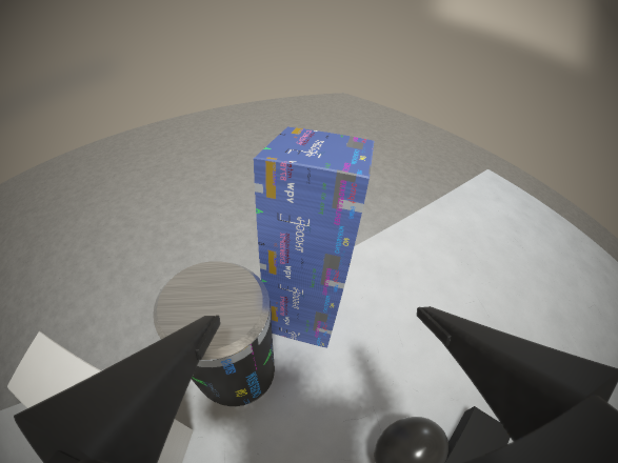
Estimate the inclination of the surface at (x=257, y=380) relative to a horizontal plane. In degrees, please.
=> 90 degrees
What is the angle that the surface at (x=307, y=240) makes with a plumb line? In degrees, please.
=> 0 degrees
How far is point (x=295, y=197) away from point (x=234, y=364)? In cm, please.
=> 10cm
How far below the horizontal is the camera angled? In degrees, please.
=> 39 degrees
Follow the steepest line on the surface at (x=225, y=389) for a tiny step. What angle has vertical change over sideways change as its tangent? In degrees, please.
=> 90 degrees
